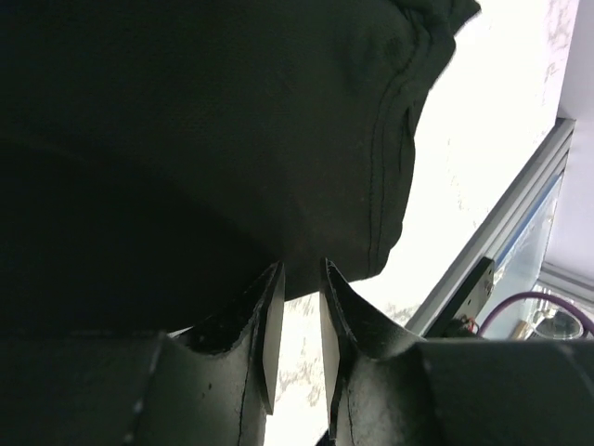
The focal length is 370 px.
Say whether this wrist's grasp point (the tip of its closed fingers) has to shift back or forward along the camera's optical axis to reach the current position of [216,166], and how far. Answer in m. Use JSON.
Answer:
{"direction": "back", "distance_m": 0.036}

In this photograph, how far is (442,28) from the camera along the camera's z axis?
161 mm

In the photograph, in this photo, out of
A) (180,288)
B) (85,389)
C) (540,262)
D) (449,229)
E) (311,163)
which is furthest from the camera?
(540,262)

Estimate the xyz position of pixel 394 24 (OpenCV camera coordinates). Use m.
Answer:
(0.037, -0.080, 0.145)

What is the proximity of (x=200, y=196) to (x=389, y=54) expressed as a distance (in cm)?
9.8

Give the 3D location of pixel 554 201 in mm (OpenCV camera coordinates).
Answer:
(341, -32, 487)

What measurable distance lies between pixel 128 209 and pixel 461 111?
19.3cm

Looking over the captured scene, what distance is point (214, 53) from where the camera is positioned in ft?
0.332

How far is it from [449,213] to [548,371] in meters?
0.242

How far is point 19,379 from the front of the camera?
31mm

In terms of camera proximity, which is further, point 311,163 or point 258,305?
point 311,163

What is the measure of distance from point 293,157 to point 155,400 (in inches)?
4.10

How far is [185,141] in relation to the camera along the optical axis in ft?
0.342

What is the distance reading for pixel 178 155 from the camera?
0.341ft

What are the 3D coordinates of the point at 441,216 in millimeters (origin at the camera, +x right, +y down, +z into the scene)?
(96, -5, 249)

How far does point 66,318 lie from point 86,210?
31mm

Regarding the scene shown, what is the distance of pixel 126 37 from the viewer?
0.280ft

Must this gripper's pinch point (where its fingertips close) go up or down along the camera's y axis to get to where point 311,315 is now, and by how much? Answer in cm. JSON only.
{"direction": "down", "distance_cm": 2.7}

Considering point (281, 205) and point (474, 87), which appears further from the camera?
point (474, 87)

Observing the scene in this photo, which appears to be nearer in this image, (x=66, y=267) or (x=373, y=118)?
(x=66, y=267)

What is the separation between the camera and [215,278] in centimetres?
12.9

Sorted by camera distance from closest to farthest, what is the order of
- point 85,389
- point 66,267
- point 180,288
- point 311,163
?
1. point 85,389
2. point 66,267
3. point 180,288
4. point 311,163

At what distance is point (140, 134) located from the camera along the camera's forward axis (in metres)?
0.095

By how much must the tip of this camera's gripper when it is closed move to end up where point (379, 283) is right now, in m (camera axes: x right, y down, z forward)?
(0.048, 0.017, 0.072)

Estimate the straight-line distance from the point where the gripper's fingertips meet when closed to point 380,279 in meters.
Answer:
0.088

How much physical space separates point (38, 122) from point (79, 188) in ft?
0.057

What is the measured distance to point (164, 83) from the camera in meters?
0.095
